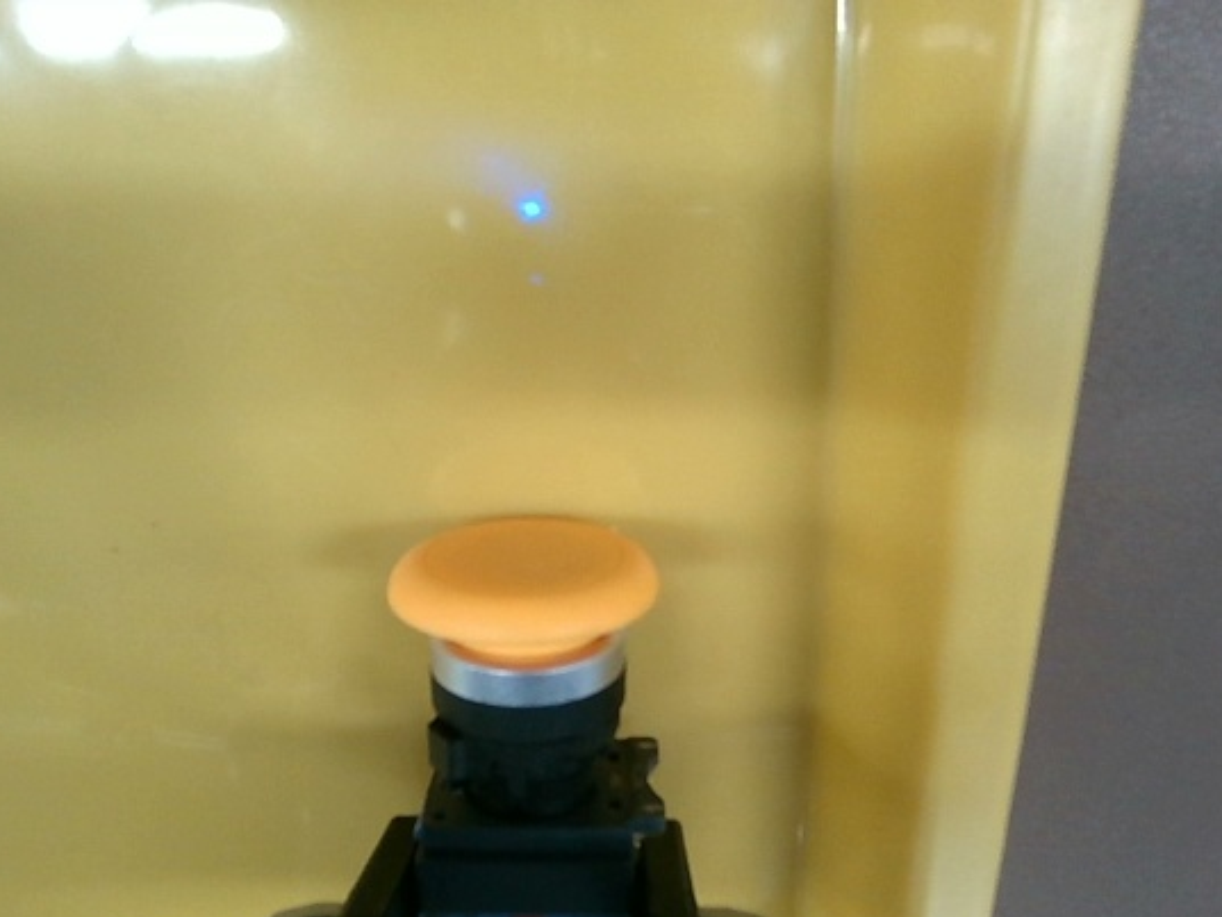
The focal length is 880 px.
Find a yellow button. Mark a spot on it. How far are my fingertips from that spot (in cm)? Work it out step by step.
Where the fingertips would meet: pixel (539, 870), depth: about 16.4 cm
Yellow button: pixel (529, 590), depth: about 12.6 cm
Ahead = object depth - fingertip depth = 12.6 - 16.4 = -3.8 cm
Right of the fingertips: about 0.1 cm
Down from the fingertips: about -5.4 cm
Straight-line distance = sqrt(ahead^2 + right^2 + down^2) = sqrt((-3.8)^2 + 0.1^2 + (-5.4)^2) = 6.6 cm
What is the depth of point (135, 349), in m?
0.133
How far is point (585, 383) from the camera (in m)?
0.138
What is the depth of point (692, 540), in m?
0.149
